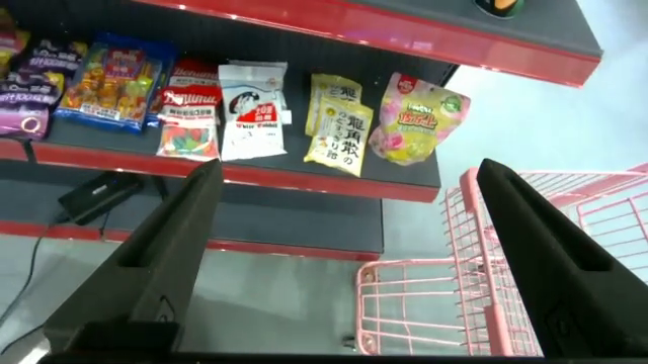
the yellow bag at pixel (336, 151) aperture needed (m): 0.12
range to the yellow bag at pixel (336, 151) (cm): 75
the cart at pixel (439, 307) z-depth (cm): 116
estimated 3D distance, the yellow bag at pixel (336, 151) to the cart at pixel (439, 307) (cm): 75
